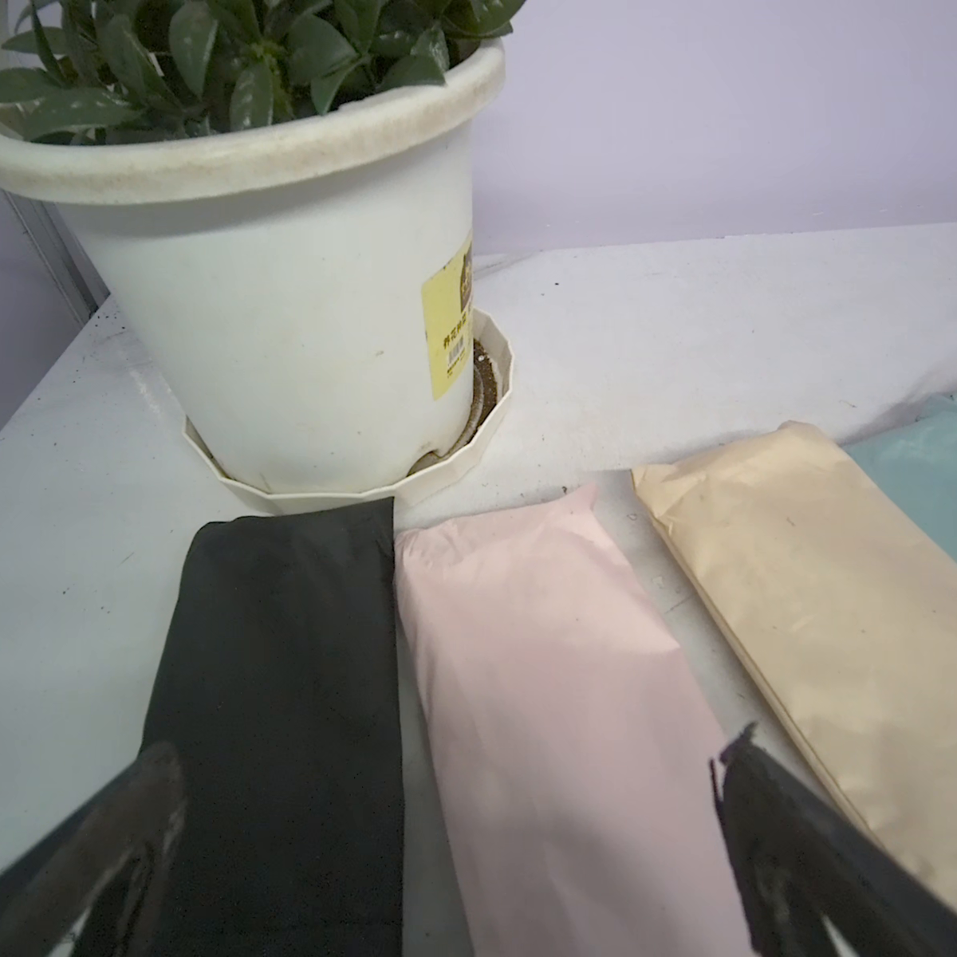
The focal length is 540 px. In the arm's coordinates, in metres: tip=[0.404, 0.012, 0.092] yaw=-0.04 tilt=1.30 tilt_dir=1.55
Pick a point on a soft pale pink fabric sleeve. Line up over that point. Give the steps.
Soft pale pink fabric sleeve: pixel (577, 735)
Where the gripper would land: (479, 874)
Offset right in the picture ≈ 0.030 m
Offset up in the picture ≈ 0.029 m
Picture right, in the arm's axes = (cos(yaw), sin(yaw)) = (cos(-0.04), sin(-0.04)) = (0.999, -0.040)
Picture up, in the arm's axes = (-sin(yaw), cos(yaw)) = (0.040, 0.999)
Move = offset right × picture right + offset up × picture up = 0.030 × (0.999, -0.040) + 0.029 × (0.040, 0.999) = (0.031, 0.028) m
New position = tip + move = (0.404, 0.012) + (0.031, 0.028) = (0.435, 0.040) m
Distance to move = √(0.031² + 0.028²) = 0.042 m
Lined up to begin with (within 0.02 m)? 0.042 ≥ 0.02, so no
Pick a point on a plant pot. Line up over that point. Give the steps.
Plant pot: pixel (279, 244)
Where the gripper would land: (479, 874)
Offset right in the picture ≈ -0.044 m
Offset up in the picture ≈ 0.105 m
Picture right, in the arm's axes = (cos(yaw), sin(yaw)) = (cos(-0.04), sin(-0.04)) = (0.999, -0.040)
Picture up, in the arm's axes = (-sin(yaw), cos(yaw)) = (0.040, 0.999)
Move = offset right × picture right + offset up × picture up = -0.044 × (0.999, -0.040) + 0.105 × (0.040, 0.999) = (-0.040, 0.107) m
New position = tip + move = (0.404, 0.012) + (-0.040, 0.107) = (0.364, 0.119) m
Distance to move = √((-0.040)² + 0.107²) = 0.114 m
Lined up to begin with (within 0.02 m)? 0.114 ≥ 0.02, so no
